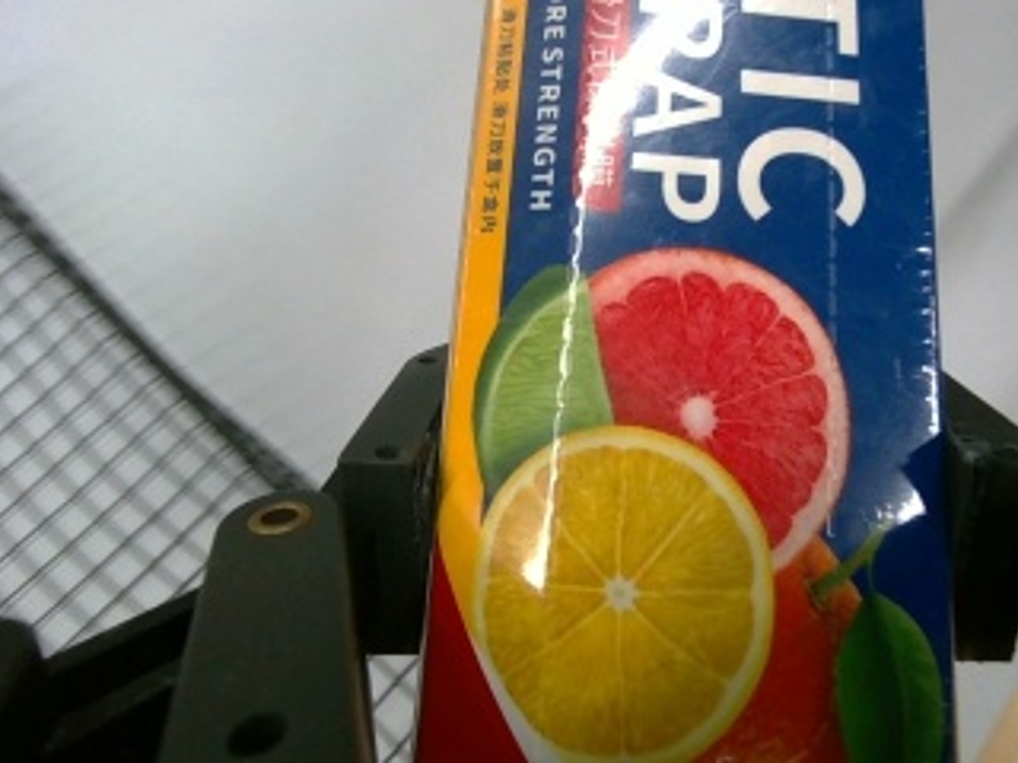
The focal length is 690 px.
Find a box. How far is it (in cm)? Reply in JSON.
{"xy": [688, 605], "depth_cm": 7.0}
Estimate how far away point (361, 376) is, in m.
0.263
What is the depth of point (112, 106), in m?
0.300
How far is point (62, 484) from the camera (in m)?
0.250
